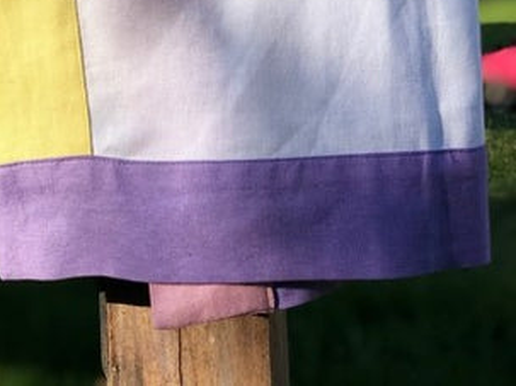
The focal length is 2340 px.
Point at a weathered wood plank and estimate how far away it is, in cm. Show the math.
Position in the image: (193, 351)
Opposite edges: (103, 346), (286, 356)
Span in the image = √((286 - 103)² + (356 - 346)²) = 183 px
Physical span ≈ 15.1 cm
Depth = focal length · physical span / span in the image = 2340 · 15.1 / 183 = 193.1 cm
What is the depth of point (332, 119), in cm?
179.3
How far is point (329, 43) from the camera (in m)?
1.785
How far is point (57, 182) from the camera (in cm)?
179.4
